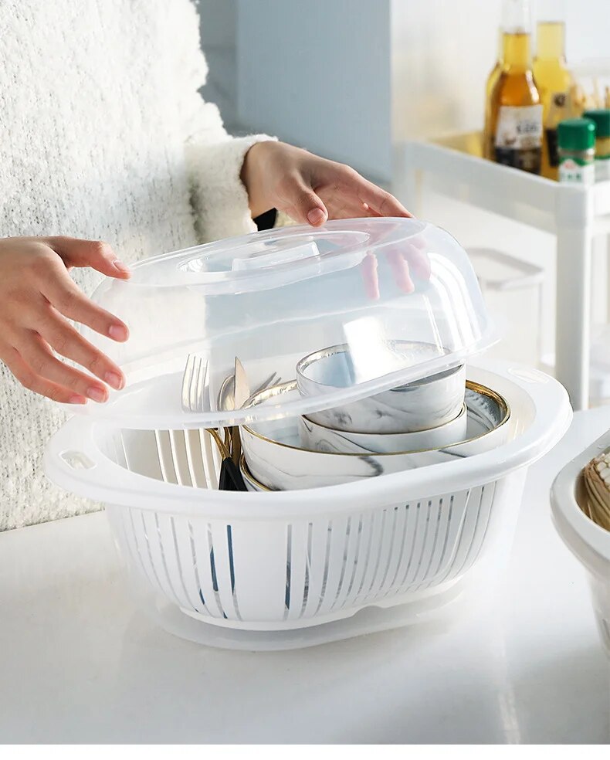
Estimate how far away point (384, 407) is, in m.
1.213
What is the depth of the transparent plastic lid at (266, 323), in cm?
122.1
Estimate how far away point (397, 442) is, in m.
1.212
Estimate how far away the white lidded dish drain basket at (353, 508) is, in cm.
121.3
